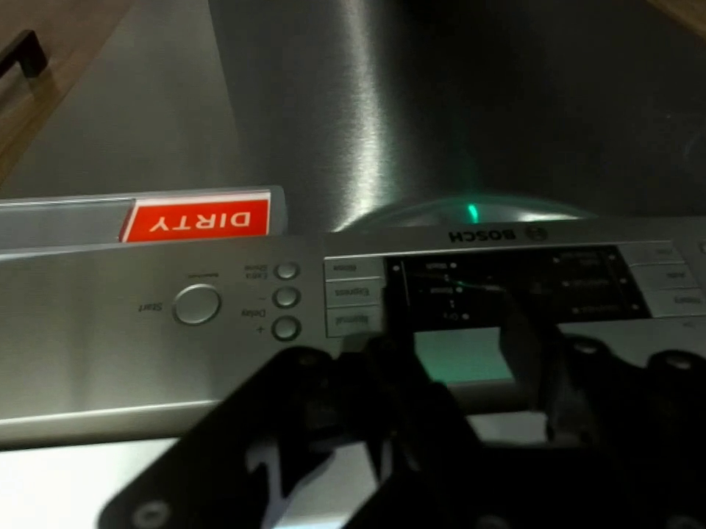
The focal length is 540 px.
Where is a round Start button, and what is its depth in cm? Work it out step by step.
Location: (196, 303)
Endpoints: (174, 305), (220, 305)
Size in pixels = 220 - 174 = 46 px
Actual size ≈ 2.1 cm
Depth = focal length * actual size / size in pixels = 540 * 2.1 / 46 = 24.7 cm
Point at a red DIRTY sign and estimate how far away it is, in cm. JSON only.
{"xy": [198, 220], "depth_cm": 29.5}
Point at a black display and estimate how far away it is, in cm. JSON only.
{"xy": [471, 275], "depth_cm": 25.8}
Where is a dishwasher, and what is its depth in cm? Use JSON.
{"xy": [67, 353], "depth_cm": 23.2}
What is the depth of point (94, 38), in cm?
54.7
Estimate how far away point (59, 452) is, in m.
0.215
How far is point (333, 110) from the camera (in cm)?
40.2
